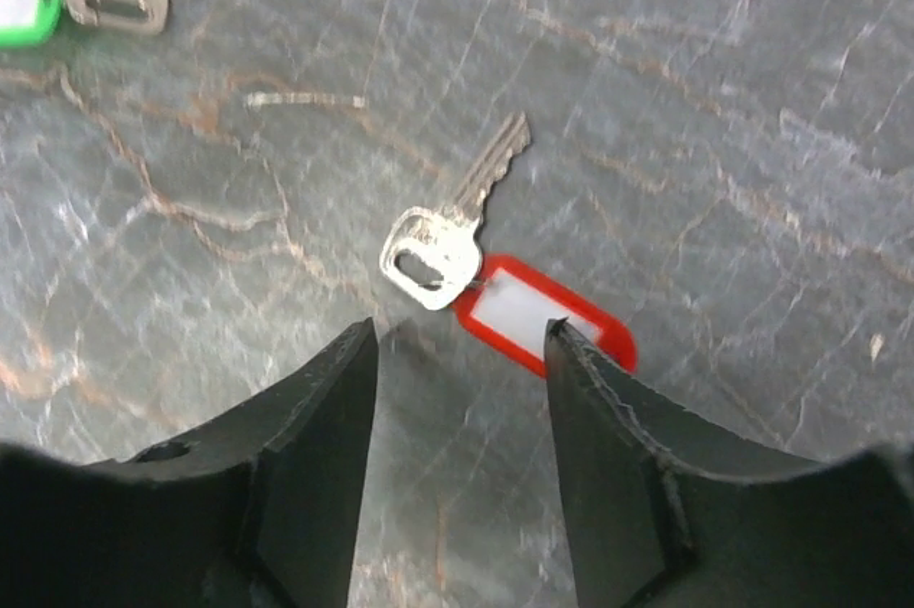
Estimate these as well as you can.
Rotate the picture 90 degrees anticlockwise: which edge, bottom or top, is the green key at 18,10 now closer to? Return JSON.
=> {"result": "bottom"}
Going left to right through the image, is the red key at 506,306 the first of the red key at 506,306 and the green key at 18,10 you would count? Return JSON.
=> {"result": "no"}
